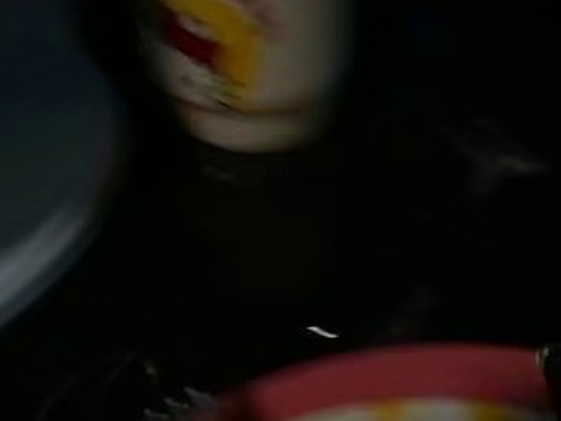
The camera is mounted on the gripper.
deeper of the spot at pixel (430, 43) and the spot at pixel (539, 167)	spot at pixel (430, 43)
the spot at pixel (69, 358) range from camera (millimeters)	189
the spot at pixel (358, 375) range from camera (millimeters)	156
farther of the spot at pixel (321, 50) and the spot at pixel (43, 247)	spot at pixel (321, 50)
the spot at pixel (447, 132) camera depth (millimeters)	259
